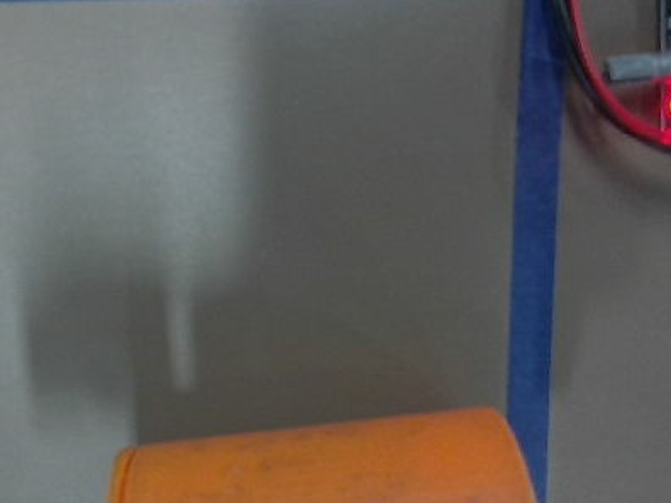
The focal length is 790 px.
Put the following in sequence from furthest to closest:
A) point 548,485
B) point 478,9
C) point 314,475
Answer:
point 548,485 → point 478,9 → point 314,475

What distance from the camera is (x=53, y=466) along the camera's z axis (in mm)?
178

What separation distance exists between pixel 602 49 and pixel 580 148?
0.021m

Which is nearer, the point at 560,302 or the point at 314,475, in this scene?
the point at 314,475

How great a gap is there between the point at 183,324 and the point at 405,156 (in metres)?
0.062

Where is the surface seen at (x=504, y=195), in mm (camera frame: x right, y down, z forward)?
(37, -12, 178)

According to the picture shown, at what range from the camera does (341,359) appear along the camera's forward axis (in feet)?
0.593

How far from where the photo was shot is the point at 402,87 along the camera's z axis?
0.171m

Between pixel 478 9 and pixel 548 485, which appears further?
pixel 548 485

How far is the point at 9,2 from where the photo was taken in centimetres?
15.9

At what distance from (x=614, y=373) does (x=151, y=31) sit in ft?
0.426

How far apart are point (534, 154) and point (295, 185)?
53 millimetres

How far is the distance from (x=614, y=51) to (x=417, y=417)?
0.291 ft

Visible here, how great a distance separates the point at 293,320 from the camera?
17.8 centimetres

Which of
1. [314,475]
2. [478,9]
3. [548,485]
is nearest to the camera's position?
[314,475]

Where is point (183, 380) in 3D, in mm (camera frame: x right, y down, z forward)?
(-35, 30, 178)

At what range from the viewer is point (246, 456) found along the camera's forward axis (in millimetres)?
152

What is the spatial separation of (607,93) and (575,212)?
27mm

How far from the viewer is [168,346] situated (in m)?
0.176

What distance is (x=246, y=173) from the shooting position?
171mm

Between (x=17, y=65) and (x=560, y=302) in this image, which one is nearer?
(x=17, y=65)

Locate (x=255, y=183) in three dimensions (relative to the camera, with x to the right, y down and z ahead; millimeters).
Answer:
(-18, -15, 171)

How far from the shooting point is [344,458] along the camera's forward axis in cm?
15.1
